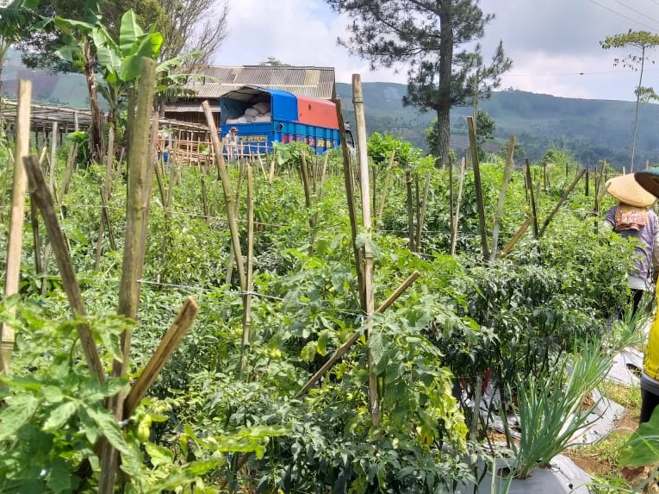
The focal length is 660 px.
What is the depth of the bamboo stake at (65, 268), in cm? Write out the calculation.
Edge pixels: (28, 155), (104, 381)
Physical span ≈ 34.4 cm
Apparent span = √((104 − 28)² + (381 − 155)²) = 238 px
Distance = focal length × physical span ÷ apparent span = 660 × 34.4 ÷ 238 = 95.4 cm
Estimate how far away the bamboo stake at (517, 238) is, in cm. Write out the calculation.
Edge pixels: (533, 217), (499, 256)
Physical span ≈ 27.5 cm
Apparent span = √((533 − 499)² + (256 − 217)²) = 52 px
Distance = focal length × physical span ÷ apparent span = 660 × 27.5 ÷ 52 = 349.0 cm
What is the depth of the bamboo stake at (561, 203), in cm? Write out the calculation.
Edge pixels: (585, 168), (536, 237)
Physical span ≈ 49.3 cm
Apparent span = √((585 − 536)² + (237 − 168)²) = 85 px
Distance = focal length × physical span ÷ apparent span = 660 × 49.3 ÷ 85 = 382.8 cm
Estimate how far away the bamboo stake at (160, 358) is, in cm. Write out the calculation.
Edge pixels: (196, 301), (123, 418)
Physical span ≈ 21.8 cm
Apparent span = √((196 − 123)² + (418 − 301)²) = 138 px
Distance = focal length × physical span ÷ apparent span = 660 × 21.8 ÷ 138 = 104.3 cm
